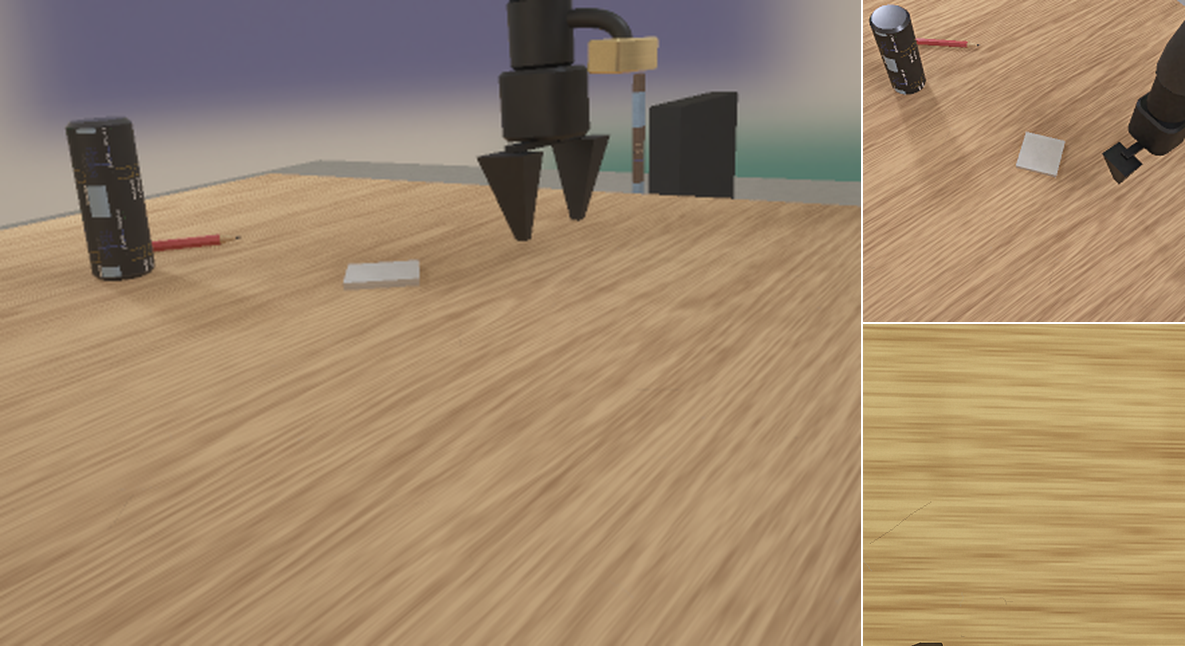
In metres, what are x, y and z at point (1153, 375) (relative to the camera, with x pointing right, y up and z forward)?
(0.051, 0.043, 0.144)

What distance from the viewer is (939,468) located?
0.147m

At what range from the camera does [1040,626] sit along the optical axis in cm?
14.7

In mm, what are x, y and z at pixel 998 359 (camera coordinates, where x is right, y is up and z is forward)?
(-10, 49, 146)

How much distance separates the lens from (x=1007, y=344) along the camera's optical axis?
0.146 m

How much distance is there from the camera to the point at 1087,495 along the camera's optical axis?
0.146 meters

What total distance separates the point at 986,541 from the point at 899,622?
1.83 inches

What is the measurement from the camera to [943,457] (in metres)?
0.147

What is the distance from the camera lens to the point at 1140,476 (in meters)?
0.145

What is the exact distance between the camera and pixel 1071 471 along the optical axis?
0.146 m

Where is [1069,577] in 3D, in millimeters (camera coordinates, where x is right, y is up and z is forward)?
(18, -36, 146)

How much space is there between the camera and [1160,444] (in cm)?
14.4

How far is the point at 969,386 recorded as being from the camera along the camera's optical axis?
0.146 meters
